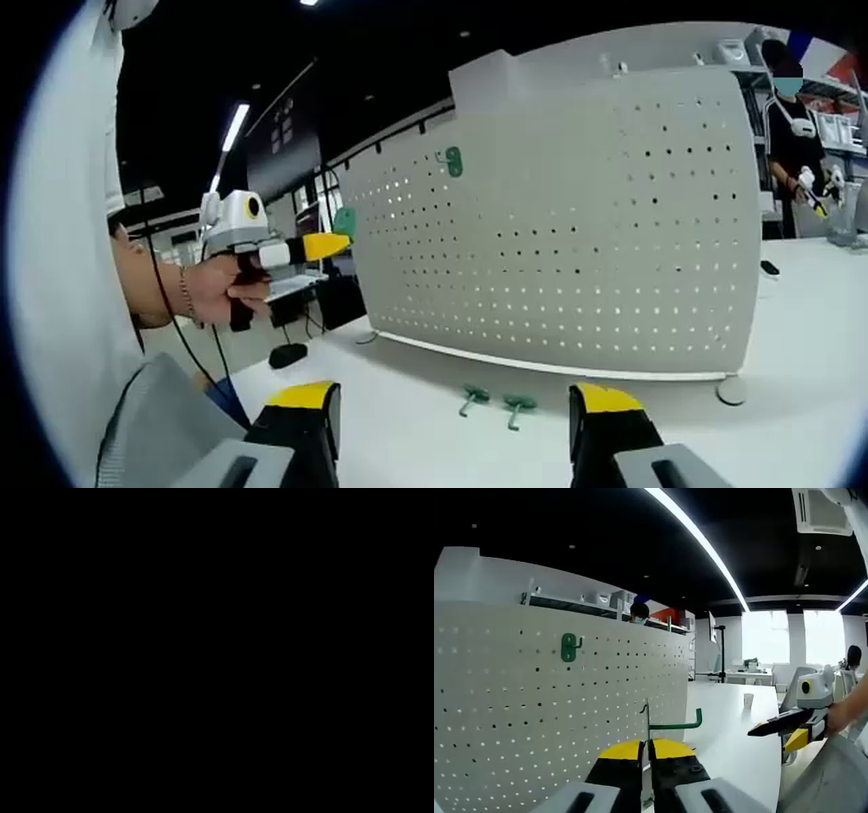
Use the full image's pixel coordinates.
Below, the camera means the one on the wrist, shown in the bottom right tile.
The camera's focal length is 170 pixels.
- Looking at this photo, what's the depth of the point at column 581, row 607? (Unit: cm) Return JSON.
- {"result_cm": 243.5}
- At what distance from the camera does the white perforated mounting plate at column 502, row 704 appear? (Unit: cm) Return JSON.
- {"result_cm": 16.0}
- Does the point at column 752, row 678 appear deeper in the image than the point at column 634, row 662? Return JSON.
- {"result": true}
